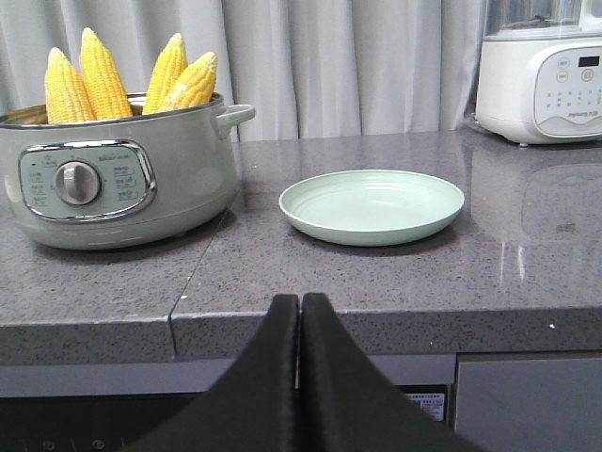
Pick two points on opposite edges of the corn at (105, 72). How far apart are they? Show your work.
Physical span ≈ 4.1 cm
Edges: (84, 80), (117, 69)
Span in pixels = sqrt((117 - 84)^2 + (80 - 69)^2) = 35 px
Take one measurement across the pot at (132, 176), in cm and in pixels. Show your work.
Physical span ≈ 12.1 cm
Edges: (125, 117), (141, 243)
Span in pixels = sqrt((141 - 125)^2 + (243 - 117)^2) = 127 px
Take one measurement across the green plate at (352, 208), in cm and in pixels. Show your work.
Physical span ≈ 18.3 cm
Edges: (280, 208), (461, 208)
Span in pixels = 461 - 280 = 181 px
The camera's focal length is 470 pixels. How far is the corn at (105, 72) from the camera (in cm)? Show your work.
Distance = focal length * physical span / span in pixels = 470 * 4.1 / 35 = 55.1 cm
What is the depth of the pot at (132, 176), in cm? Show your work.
Distance = focal length * physical span / span in pixels = 470 * 12.1 / 127 = 44.8 cm
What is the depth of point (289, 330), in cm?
9.6
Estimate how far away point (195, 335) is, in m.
0.36
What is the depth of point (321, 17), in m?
0.87
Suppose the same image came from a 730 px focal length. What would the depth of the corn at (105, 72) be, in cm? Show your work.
Distance = focal length * physical span / span in pixels = 730 * 4.1 / 35 = 85.5 cm
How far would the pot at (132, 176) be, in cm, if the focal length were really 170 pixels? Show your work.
Distance = focal length * physical span / span in pixels = 170 * 12.1 / 127 = 16.2 cm
